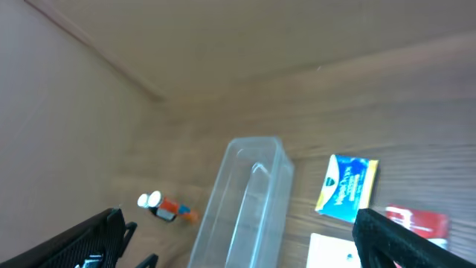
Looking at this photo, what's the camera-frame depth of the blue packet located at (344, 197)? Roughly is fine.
16 inches
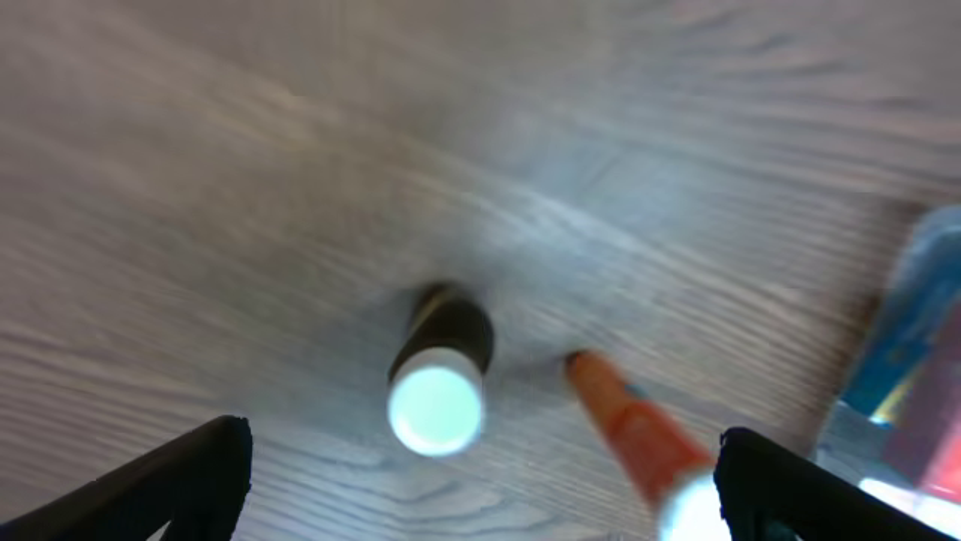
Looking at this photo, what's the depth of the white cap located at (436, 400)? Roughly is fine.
6 inches
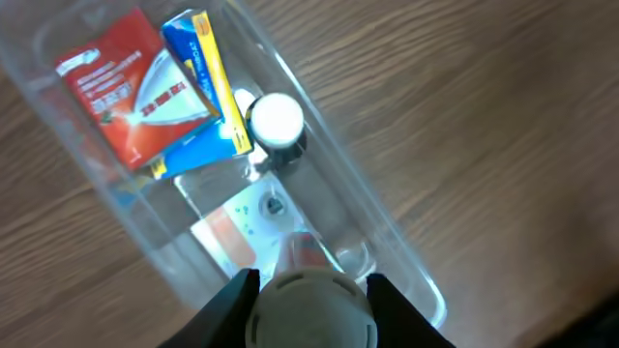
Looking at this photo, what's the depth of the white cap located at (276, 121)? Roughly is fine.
7 inches
